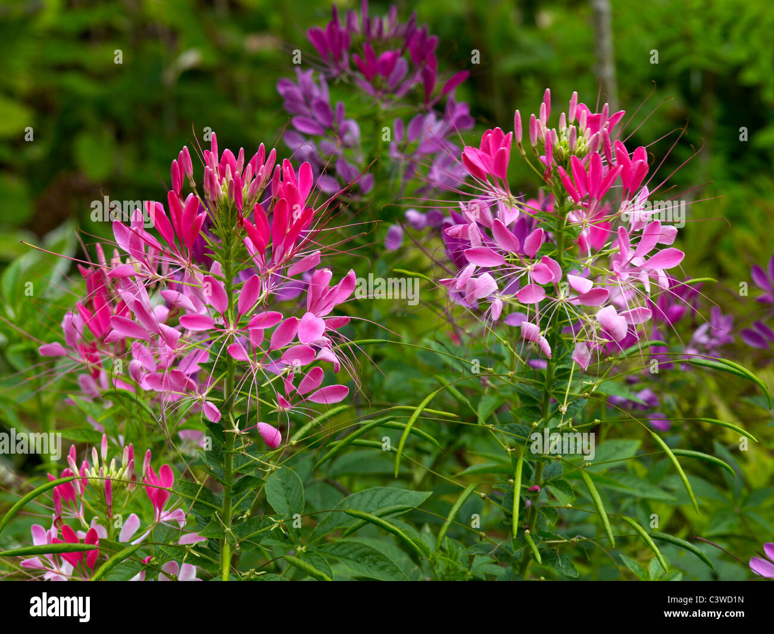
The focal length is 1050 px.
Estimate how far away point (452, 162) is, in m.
0.93
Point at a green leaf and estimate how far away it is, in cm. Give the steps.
Location: (368, 505)
Edge pixels: (309, 536), (428, 492)
Apparent span = sqrt((428 - 309)^2 + (536 - 492)^2) = 127 px
Actual span ≈ 8.2 cm
Distance = focal length * actual span / apparent span = 1050 * 8.2 / 127 = 67.8 cm
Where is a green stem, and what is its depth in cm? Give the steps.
Location: (546, 402)
Edge pixels: (525, 575), (565, 210)
Apparent span = sqrt((565 - 525)^2 + (575 - 210)^2) = 367 px
Actual span ≈ 23.7 cm
Distance = focal length * actual span / apparent span = 1050 * 23.7 / 367 = 67.8 cm
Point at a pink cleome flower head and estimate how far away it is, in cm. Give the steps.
Location: (216, 298)
Edge pixels: (89, 397), (330, 202)
Apparent span = sqrt((330 - 89)^2 + (397 - 202)^2) = 310 px
Actual span ≈ 18.8 cm
Distance = focal length * actual span / apparent span = 1050 * 18.8 / 310 = 63.7 cm
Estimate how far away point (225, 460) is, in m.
0.64
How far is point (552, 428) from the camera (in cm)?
68.1
